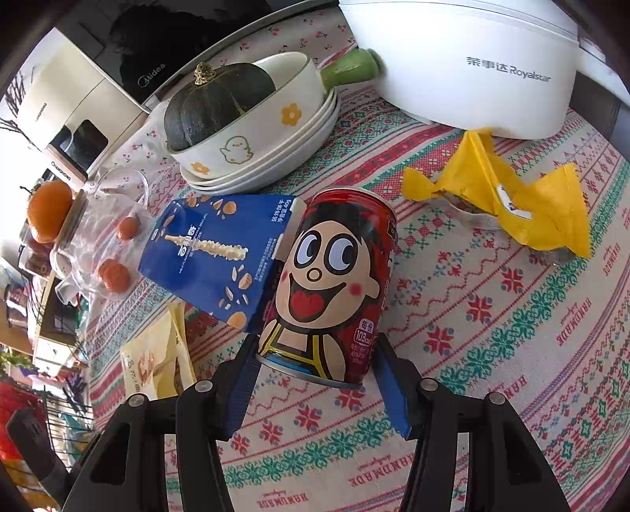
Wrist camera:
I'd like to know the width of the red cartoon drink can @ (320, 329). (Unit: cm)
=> 4.6 cm
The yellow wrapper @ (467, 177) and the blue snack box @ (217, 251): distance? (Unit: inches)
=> 6.4 in
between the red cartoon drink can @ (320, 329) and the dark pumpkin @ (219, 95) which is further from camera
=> The dark pumpkin
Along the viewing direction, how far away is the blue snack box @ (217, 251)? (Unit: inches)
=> 6.3 in
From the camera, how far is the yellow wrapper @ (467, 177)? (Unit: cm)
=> 10.2 cm
